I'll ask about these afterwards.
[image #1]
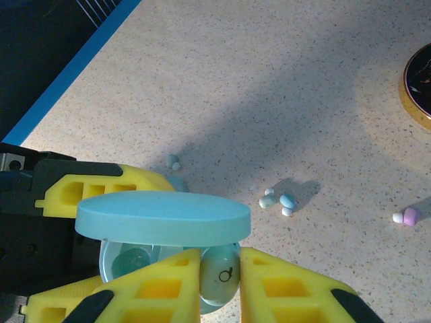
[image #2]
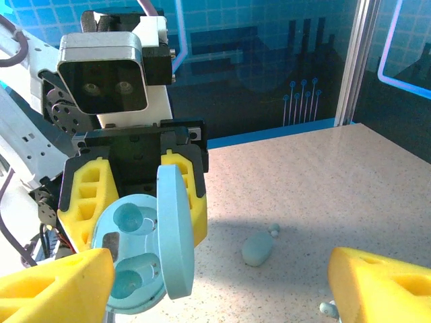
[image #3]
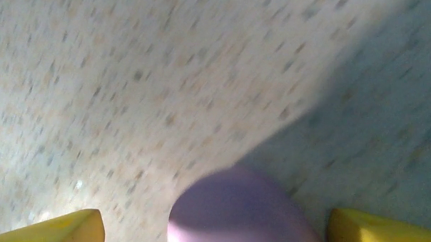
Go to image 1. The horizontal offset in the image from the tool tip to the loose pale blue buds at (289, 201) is 87 mm to the right.
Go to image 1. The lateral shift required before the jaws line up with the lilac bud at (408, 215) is 208 mm to the right.
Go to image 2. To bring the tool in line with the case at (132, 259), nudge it left.
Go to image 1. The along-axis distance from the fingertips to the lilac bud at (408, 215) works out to 164 mm.
